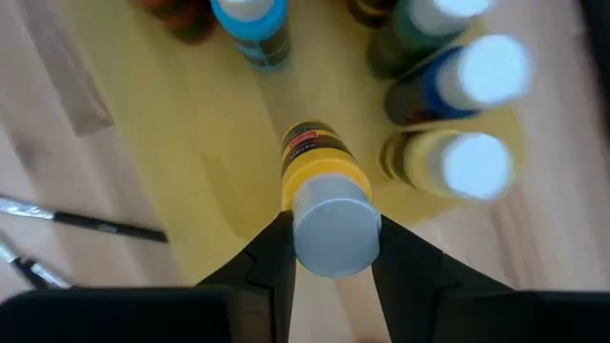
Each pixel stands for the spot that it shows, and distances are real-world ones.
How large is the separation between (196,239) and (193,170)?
0.050 metres

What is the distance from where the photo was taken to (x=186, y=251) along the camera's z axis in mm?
224

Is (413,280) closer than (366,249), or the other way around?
(413,280)

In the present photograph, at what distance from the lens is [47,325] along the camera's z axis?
0.117 ft

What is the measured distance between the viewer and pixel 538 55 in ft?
0.705

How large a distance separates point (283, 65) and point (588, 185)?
0.778 feet

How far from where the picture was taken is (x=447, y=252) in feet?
0.747

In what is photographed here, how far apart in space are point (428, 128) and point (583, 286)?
0.568 feet

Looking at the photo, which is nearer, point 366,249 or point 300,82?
point 366,249

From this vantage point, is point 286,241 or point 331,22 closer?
point 286,241

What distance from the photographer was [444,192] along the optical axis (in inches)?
5.41

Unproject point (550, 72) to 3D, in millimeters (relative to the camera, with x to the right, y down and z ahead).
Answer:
(172, -71, 216)

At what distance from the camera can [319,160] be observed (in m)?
0.122

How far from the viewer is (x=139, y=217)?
221 mm

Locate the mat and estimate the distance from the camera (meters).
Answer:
(191, 143), 0.216 meters

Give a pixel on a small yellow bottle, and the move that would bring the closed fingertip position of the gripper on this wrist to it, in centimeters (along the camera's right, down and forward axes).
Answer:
(324, 191), offset (-0.4, -1.3, -0.9)

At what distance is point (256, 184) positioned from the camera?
0.721ft

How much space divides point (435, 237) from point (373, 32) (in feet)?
0.498

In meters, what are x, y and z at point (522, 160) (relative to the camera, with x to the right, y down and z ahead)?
(0.157, -0.009, 0.222)
